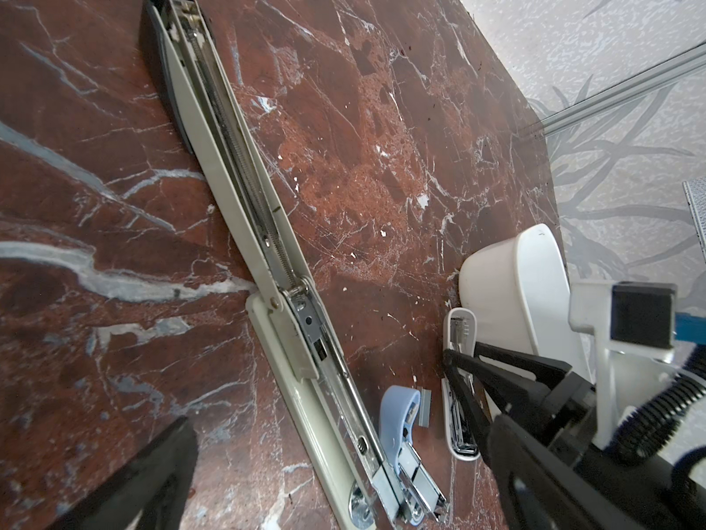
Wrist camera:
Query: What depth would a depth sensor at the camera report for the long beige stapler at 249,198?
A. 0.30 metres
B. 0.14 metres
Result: B.
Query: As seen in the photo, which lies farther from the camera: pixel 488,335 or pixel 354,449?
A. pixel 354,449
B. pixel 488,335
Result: B.
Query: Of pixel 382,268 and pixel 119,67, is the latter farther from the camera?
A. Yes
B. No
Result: B.
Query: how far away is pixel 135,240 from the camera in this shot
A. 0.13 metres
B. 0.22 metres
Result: A.
